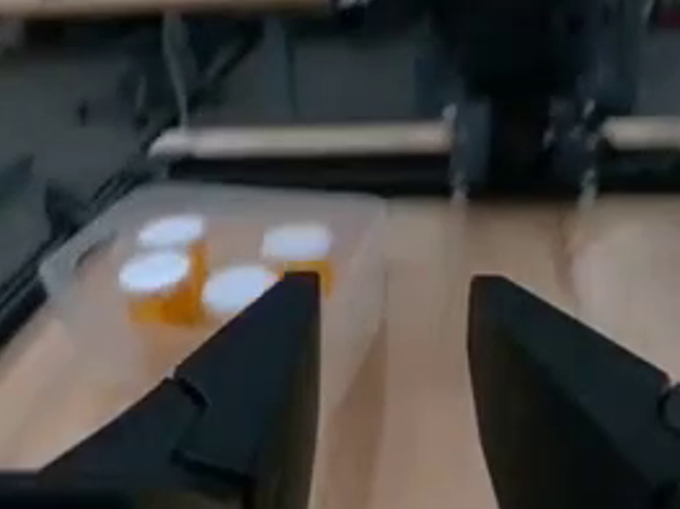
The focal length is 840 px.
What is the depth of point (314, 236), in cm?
53.9
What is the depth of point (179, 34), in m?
3.67
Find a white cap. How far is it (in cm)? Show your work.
Pixel: (241, 275)
Endpoints: (208, 309), (259, 266)
Size in the image = sqrt((259 - 208)**2 + (309 - 266)**2) = 67 px
Actual size ~ 4.1 cm
Distance = focal length * actual size / size in the image = 840 * 4.1 / 67 = 51.4 cm
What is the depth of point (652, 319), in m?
0.55
